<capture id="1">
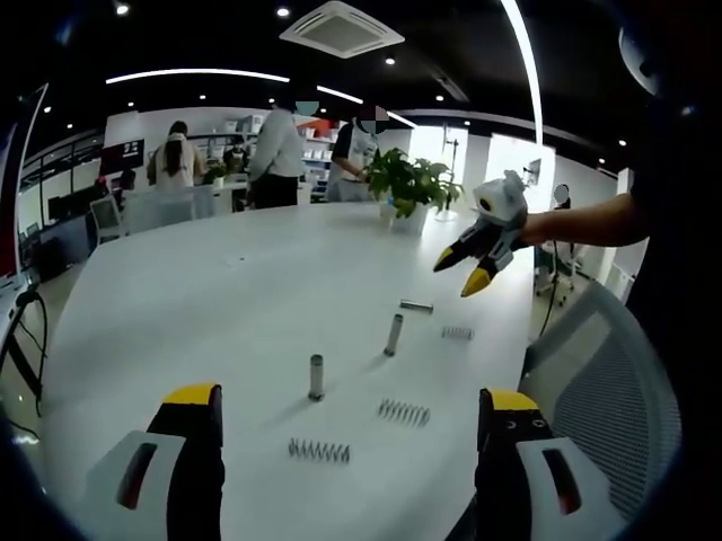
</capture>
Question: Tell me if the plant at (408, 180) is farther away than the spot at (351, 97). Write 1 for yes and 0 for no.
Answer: 0

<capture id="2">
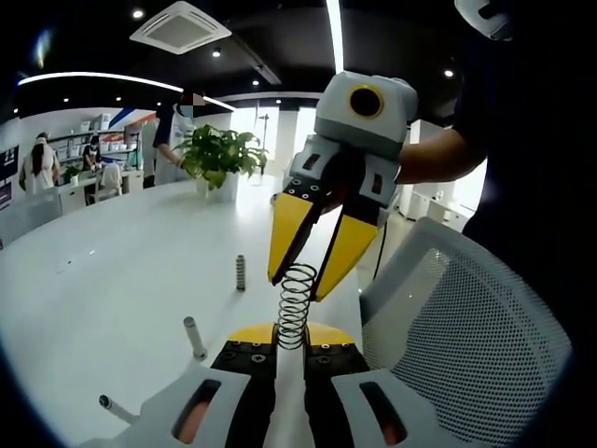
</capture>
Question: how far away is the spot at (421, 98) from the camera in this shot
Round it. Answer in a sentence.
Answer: From the look of it, the spot at (421, 98) is 294 cm from the camera.

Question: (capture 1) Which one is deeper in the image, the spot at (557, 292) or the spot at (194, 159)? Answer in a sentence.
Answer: Looking at the spot at (194, 159) and the spot at (557, 292), the one further back is the spot at (557, 292).

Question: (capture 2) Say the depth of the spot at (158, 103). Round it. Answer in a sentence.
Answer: The spot at (158, 103) lies at roughly 336 cm from the camera.

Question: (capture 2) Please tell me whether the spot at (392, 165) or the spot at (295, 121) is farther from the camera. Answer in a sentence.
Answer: Between the spot at (392, 165) and the spot at (295, 121), the object deeper in the scene is the spot at (295, 121).

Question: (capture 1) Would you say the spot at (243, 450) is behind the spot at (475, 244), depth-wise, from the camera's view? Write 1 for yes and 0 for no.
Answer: 0

